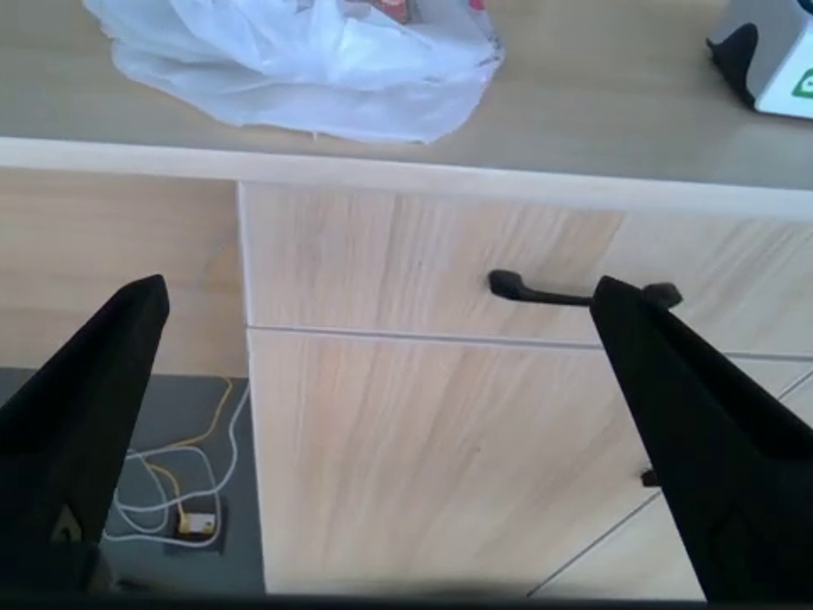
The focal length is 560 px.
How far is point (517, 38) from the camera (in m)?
0.387
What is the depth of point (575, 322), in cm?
38.0
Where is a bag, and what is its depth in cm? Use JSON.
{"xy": [310, 68], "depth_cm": 24.5}
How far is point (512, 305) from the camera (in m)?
0.367
